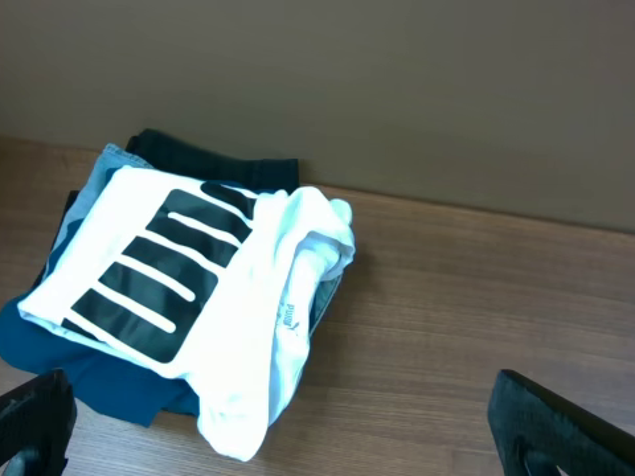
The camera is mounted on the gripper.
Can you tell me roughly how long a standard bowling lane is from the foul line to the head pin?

About 18 metres (60 feet)

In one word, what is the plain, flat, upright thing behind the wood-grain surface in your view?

Wall

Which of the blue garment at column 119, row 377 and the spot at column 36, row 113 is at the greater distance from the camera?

spot at column 36, row 113

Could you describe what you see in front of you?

A pile of fabric items, which look like clothes, sits on a brown wood-grain surface next to a plain wall. The top one is white with a dark printed graphic, and blue and dark ones lie beneath it. Parts of my dark gripper show at the lower left and lower right corners.

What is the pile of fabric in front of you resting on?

A brown wood-grain surface

